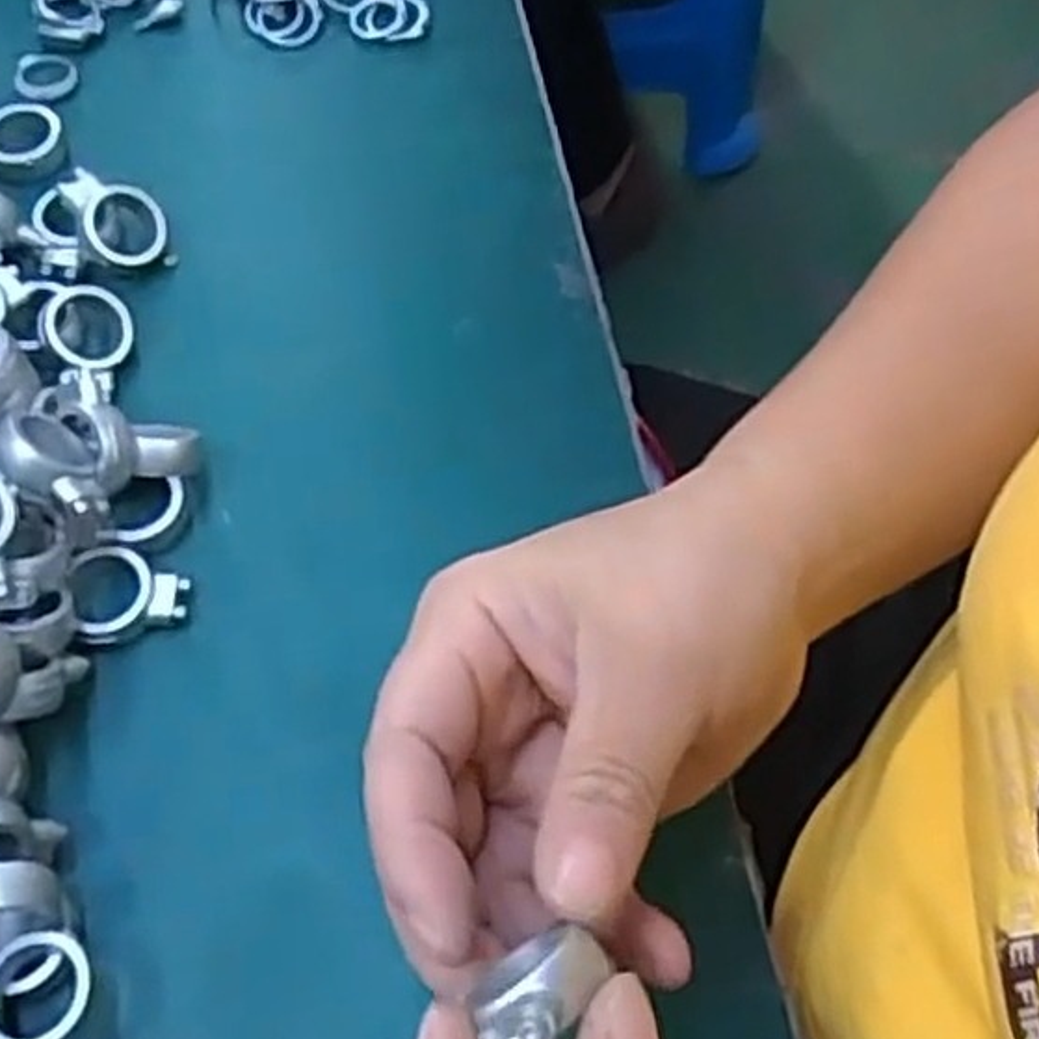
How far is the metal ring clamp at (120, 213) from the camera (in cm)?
41.0
